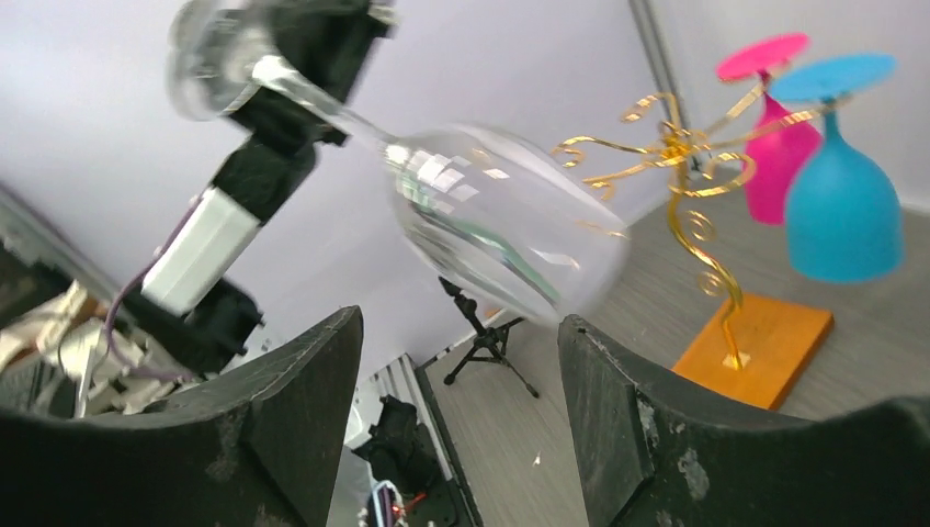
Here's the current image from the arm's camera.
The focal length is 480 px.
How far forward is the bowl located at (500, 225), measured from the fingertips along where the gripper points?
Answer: 4.8 cm
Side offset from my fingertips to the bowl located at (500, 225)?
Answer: 1.6 cm to the right
